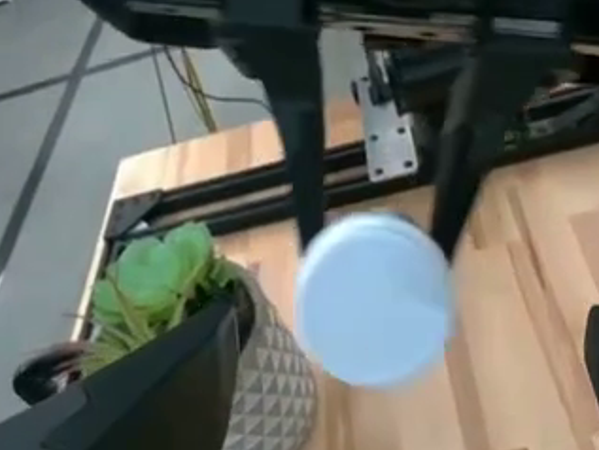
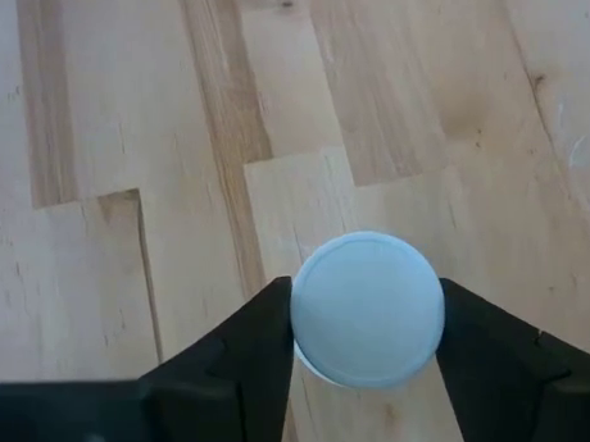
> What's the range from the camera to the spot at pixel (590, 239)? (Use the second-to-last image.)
50.6 centimetres.
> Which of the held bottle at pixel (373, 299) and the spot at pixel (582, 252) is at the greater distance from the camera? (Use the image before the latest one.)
The spot at pixel (582, 252).
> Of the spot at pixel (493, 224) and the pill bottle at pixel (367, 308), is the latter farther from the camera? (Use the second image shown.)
No.
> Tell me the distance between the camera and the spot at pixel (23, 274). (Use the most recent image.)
17.1 centimetres.
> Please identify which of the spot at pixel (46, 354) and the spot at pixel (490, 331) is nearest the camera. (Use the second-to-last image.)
The spot at pixel (490, 331).
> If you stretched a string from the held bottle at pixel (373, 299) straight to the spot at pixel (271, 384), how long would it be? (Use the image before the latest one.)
29.8 centimetres.
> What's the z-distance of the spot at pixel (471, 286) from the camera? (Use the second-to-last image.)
51.7 centimetres.
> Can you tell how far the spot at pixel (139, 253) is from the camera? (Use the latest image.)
17.1 centimetres.
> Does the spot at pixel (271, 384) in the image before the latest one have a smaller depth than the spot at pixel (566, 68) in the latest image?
No.
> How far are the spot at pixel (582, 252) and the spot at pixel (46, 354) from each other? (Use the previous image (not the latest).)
49.0 centimetres.
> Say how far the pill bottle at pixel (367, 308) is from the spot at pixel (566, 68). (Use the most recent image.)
16.5 centimetres.
